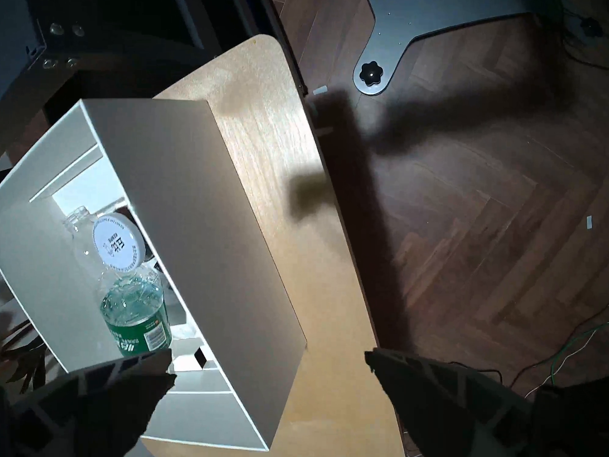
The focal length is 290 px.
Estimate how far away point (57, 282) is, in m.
0.304
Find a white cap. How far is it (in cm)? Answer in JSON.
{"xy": [119, 242], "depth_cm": 25.2}
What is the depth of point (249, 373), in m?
0.236
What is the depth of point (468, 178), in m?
0.848
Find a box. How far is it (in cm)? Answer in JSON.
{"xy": [156, 154], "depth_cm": 19.2}
